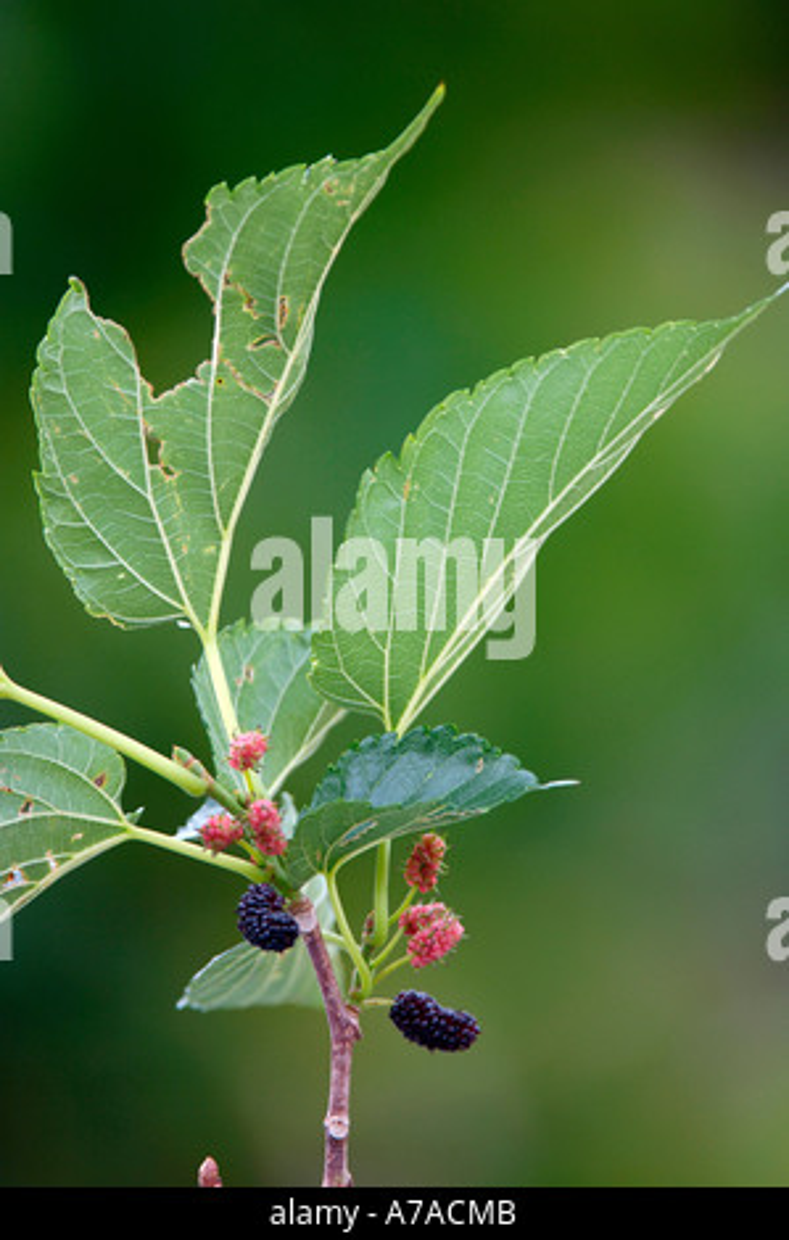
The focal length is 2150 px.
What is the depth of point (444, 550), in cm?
45.1
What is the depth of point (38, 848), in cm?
44.7
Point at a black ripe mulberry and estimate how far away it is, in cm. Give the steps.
Pixel: (431, 1022)
Edge pixels: (391, 1006), (476, 1038)
Size in pixels = √((476 − 391)² + (1038 − 1006)²) = 91 px
Real size ≈ 1.9 cm
Depth = focal length × real size ÷ size in pixels = 2150 × 1.9 ÷ 91 = 44.9 cm
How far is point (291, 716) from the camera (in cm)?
52.3
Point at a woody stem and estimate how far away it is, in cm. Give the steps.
Pixel: (339, 1046)
Edge pixels: (310, 900), (347, 1185)
Size in pixels = √((347 − 310)² + (1185 − 900)²) = 287 px
Real size ≈ 5.5 cm
Depth = focal length × real size ÷ size in pixels = 2150 × 5.5 ÷ 287 = 41.2 cm
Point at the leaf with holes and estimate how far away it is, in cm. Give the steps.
Pixel: (207, 426)
Edge pixels: (80, 594), (439, 93)
Size in pixels = √((439 − 80)² + (594 − 93)²) = 616 px
Real size ≈ 13.3 cm
Depth = focal length × real size ÷ size in pixels = 2150 × 13.3 ÷ 616 = 46.4 cm
